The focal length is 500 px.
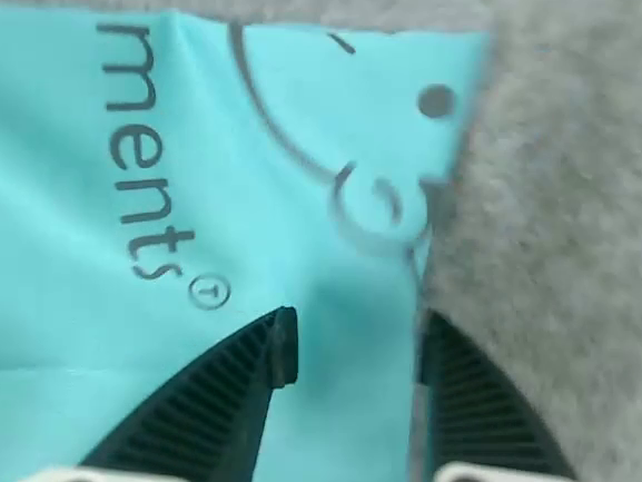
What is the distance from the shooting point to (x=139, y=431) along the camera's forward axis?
86 millimetres

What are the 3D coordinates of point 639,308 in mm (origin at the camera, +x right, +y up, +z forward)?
(119, -25, 191)

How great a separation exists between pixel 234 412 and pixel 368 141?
0.301 feet

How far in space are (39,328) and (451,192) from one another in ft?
0.443

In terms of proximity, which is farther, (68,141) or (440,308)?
(440,308)

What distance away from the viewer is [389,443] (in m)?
0.170

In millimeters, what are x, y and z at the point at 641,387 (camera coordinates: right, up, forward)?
(125, -57, 199)

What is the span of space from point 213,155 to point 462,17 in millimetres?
88

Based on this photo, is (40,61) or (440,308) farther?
(440,308)

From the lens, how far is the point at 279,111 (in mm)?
146

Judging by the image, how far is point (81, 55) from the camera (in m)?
0.144

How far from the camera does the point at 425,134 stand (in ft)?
0.538

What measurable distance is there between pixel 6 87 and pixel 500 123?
150 millimetres

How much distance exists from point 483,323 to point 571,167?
61 millimetres

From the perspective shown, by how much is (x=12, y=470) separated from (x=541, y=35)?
218 millimetres

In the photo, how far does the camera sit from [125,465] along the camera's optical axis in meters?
0.079

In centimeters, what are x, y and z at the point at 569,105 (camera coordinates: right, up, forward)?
(8.2, 4.5, 16.7)

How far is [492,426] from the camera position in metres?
0.089

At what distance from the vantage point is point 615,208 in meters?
0.179

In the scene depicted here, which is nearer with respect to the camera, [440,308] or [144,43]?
[144,43]

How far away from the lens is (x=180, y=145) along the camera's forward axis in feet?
0.477
